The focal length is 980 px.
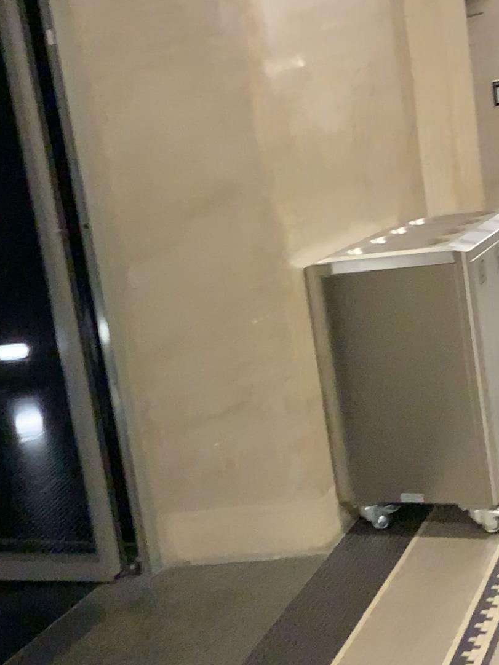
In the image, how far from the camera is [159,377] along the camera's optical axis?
3429 mm

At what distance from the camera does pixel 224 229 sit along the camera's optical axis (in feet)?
10.8

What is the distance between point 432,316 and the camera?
10.8 feet

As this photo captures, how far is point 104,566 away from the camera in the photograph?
354cm

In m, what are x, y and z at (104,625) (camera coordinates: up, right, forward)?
(-0.94, -0.47, 3.18)

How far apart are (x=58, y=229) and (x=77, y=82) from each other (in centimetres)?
50

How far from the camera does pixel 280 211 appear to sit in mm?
3416

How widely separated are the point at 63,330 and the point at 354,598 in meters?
1.31

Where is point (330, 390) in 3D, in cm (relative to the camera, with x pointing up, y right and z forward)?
(-21, 29, 347)

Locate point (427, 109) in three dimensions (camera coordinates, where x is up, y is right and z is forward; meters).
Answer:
(1.09, 0.87, 4.81)

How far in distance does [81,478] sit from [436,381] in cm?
129

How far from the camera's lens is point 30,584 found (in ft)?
11.7

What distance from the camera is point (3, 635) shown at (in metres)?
3.19

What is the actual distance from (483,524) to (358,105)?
5.92 ft

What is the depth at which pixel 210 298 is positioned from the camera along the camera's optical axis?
3352 mm

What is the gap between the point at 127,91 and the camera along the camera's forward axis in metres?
3.25
